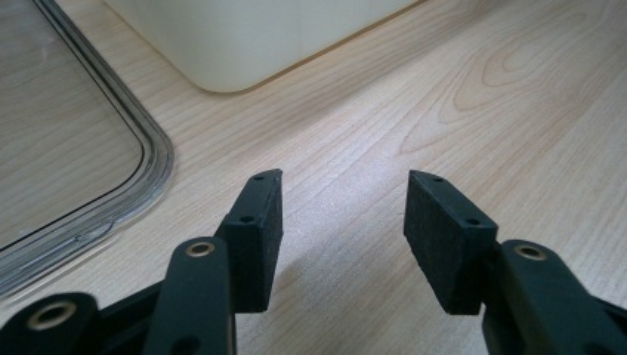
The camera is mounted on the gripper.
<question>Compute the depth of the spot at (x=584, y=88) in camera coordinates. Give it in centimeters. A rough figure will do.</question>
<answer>Estimated at 18 cm.</answer>
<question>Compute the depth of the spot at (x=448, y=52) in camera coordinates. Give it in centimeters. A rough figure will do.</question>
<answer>Estimated at 20 cm.</answer>
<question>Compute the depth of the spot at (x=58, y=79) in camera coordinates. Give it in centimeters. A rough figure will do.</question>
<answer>Estimated at 18 cm.</answer>
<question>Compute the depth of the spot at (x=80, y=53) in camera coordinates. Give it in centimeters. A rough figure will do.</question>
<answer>Estimated at 19 cm.</answer>
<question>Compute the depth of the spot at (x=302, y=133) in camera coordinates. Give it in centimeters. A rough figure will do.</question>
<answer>Estimated at 16 cm.</answer>
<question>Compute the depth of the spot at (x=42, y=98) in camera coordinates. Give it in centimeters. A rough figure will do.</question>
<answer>Estimated at 17 cm.</answer>
